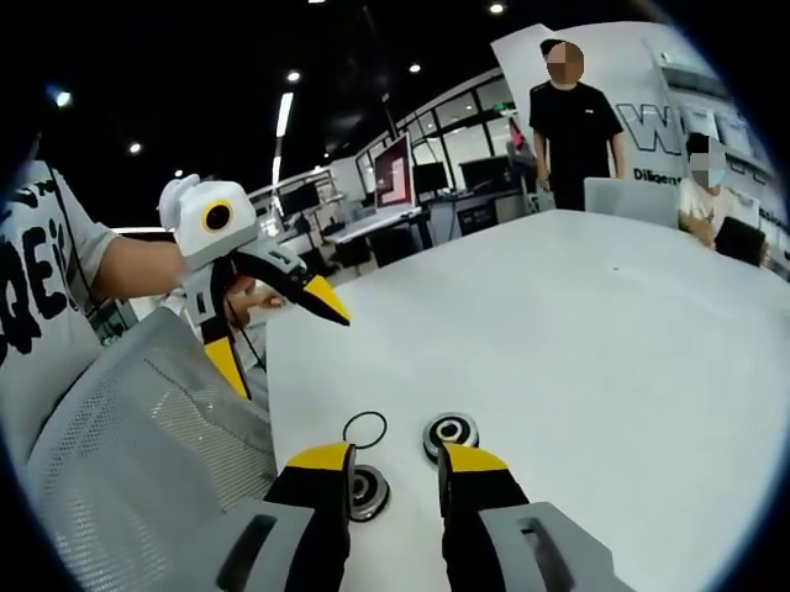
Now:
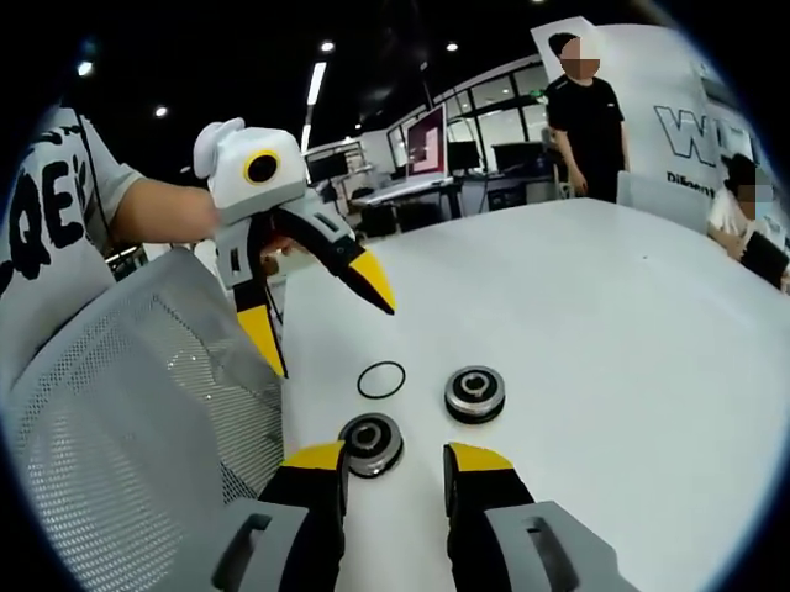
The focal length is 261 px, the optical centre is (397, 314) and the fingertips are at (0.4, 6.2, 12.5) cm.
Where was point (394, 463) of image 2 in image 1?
[383, 507]
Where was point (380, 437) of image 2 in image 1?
[368, 487]
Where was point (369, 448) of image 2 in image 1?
[359, 497]
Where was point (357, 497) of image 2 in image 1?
[354, 538]
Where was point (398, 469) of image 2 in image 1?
[387, 512]
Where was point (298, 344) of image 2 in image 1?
[282, 394]
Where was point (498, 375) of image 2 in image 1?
[470, 419]
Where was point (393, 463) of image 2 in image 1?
[382, 507]
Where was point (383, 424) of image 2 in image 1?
[369, 475]
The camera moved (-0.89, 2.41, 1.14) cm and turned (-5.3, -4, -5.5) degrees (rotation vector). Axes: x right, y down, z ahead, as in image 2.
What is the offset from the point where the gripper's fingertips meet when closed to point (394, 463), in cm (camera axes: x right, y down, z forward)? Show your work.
Match in image 1: (383, 507)
Lens distortion: too large to triangulate
Estimated depth ~ 14.5 cm
Right of the camera ~ -0.2 cm
Down from the camera ~ 9.3 cm
From the fingertips = (right, down, depth) - fingertips = (-0.2, 9.3, 14.5) - (0.4, 6.2, 12.5) = (-0.6, 3.1, 2.0) cm
Between the fingers? no
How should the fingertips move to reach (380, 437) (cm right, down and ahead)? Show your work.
Match in image 1: (368, 487)
Lens distortion: too large to triangulate
Estimated depth ~ 14.8 cm
Right of the camera ~ -1.0 cm
Down from the camera ~ 7.5 cm
From the fingertips = (right, down, depth) - fingertips = (-1.0, 7.5, 14.8) - (0.4, 6.2, 12.5) = (-1.4, 1.3, 2.3) cm
Between the fingers? no
